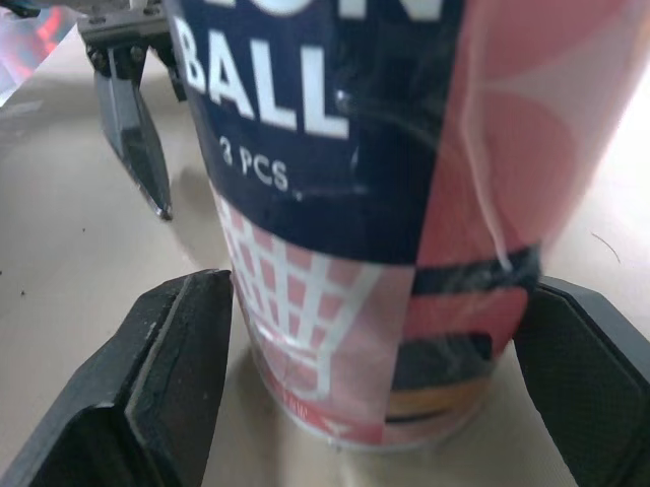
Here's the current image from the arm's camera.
When you look at this picture and think about how far things are from the camera, which would you say is nearer, pixel <426, 418> or pixel <9, 316>?
Answer: Pixel <426, 418>.
How far would I have to move to get from pixel <318, 419> to pixel <9, 316> in a straight line?
Answer: 0.093 m.
Pixel <592, 255> or pixel <427, 415>, farther from camera?
Answer: Pixel <592, 255>.
depth of pixel <141, 49>
Answer: 0.155 m.
What is the depth value of pixel <318, 419>?
Answer: 0.081 m.
Need depth of pixel <259, 436> from the camera.
Answer: 0.085 m.
Find the distance between pixel <259, 436> and pixel <592, 255>.
Answer: 0.113 m.
